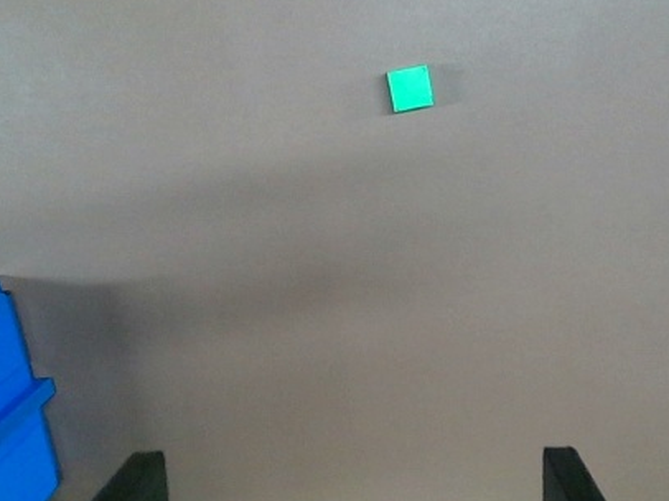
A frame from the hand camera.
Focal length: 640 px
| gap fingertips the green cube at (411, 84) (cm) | 43.8 |
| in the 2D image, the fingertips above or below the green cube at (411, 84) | below |
